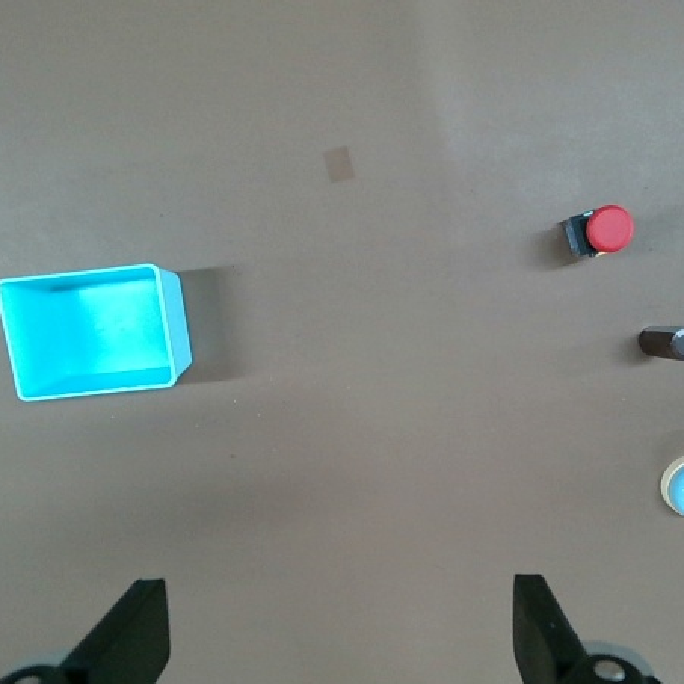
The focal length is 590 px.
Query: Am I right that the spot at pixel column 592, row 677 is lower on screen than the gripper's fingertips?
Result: Yes.
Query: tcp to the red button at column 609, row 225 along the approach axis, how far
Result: 13.2 inches ahead.
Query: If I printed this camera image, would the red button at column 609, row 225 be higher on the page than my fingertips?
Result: Yes.
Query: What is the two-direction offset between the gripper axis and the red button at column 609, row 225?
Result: Go 7.9 inches right and 6.0 inches up.
